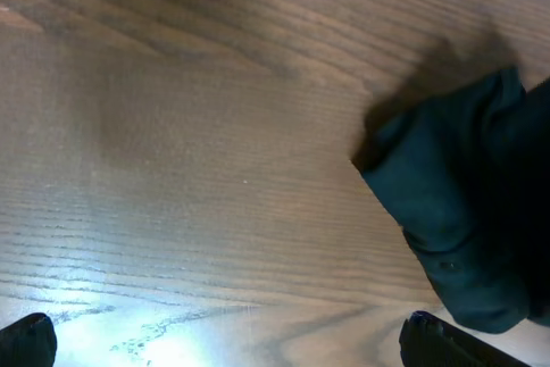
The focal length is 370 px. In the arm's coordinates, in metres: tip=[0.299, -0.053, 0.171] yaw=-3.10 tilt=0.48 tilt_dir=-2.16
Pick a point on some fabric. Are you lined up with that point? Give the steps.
Fabric: pixel (481, 149)
Spot straight below the gripper: (156, 229)
Offset right in the image ≈ 0.253 m
Offset up in the image ≈ 0.063 m
Image right, in the arm's axes = (cos(yaw), sin(yaw)) = (cos(-3.10), sin(-3.10)) = (-0.999, -0.042)
Image up, in the arm's axes = (-sin(yaw), cos(yaw)) = (0.042, -0.999)
Move = offset right * image right + offset up * image up = 0.253 * (-0.999, -0.042) + 0.063 * (0.042, -0.999) = (-0.250, -0.074) m
Target = tip + move = (0.299, -0.053) + (-0.250, -0.074) = (0.049, -0.127) m
Length of the move = sqrt((-0.250)^2 + (-0.074)^2) = 0.261 m
Lined up (within 0.02 m)? 0.261 >= 0.02, so no
